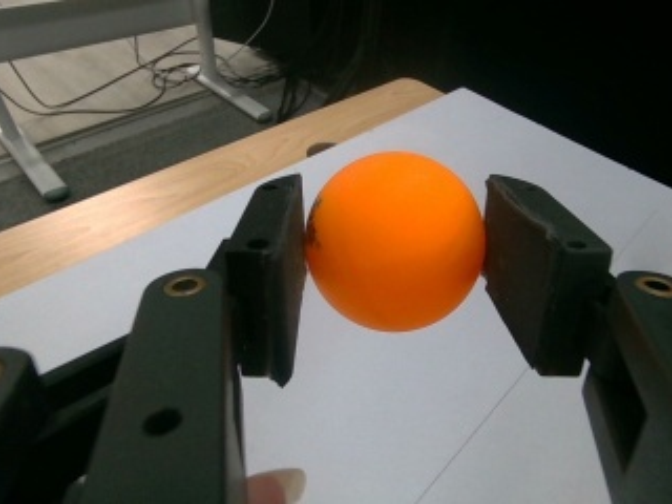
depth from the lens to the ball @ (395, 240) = 10 centimetres
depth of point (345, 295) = 11 centimetres
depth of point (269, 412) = 29 centimetres
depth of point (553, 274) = 8 centimetres
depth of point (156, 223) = 44 centimetres
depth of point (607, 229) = 44 centimetres
